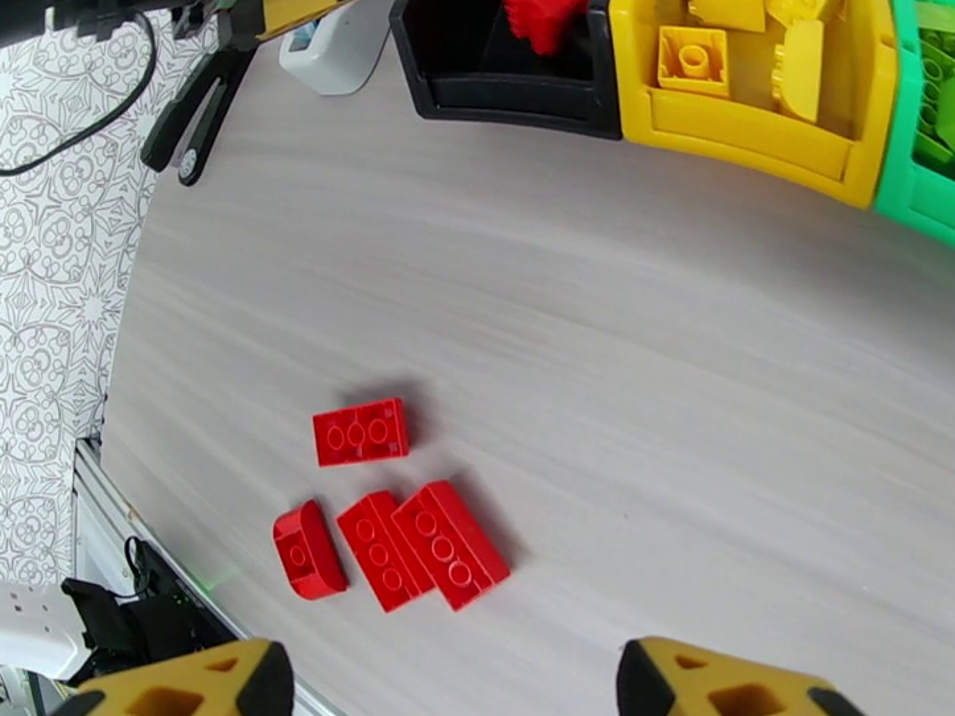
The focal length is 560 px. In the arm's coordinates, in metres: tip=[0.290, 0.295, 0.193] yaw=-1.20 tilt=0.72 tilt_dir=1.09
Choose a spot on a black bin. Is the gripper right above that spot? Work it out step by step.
Black bin: at (443, 33)
Spot straight below the gripper: (667, 510)
Offset right in the image ≈ -0.089 m
Offset up in the image ≈ 0.252 m
Image right, in the arm's axes = (cos(yaw), sin(yaw)) = (cos(-1.20), sin(-1.20)) = (0.362, -0.932)
Image up, in the arm's axes = (-sin(yaw), cos(yaw)) = (0.932, 0.362)
Move = offset right * image right + offset up * image up = -0.089 * (0.362, -0.932) + 0.252 * (0.932, 0.362) = (0.203, 0.174) m
New position = tip + move = (0.290, 0.295) + (0.203, 0.174) = (0.493, 0.469) m
Length of the move = sqrt(0.203^2 + 0.174^2) = 0.267 m
Lined up (within 0.02 m)? 0.267 >= 0.02, so no
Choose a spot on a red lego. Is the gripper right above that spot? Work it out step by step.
Red lego: at (447, 538)
Spot straight below the gripper: (667, 510)
Offset right in the image ≈ -0.107 m
Offset up in the image ≈ -0.016 m
Image right, in the arm's axes = (cos(yaw), sin(yaw)) = (cos(-1.20), sin(-1.20)) = (0.362, -0.932)
Image up, in the arm's axes = (-sin(yaw), cos(yaw)) = (0.932, 0.362)
Move = offset right * image right + offset up * image up = -0.107 * (0.362, -0.932) + (-0.016) * (0.932, 0.362) = (-0.054, 0.094) m
New position = tip + move = (0.290, 0.295) + (-0.054, 0.094) = (0.236, 0.389) m
Length of the move = sqrt((-0.054)^2 + 0.094^2) = 0.108 m
Lined up (within 0.02 m)? 0.108 >= 0.02, so no
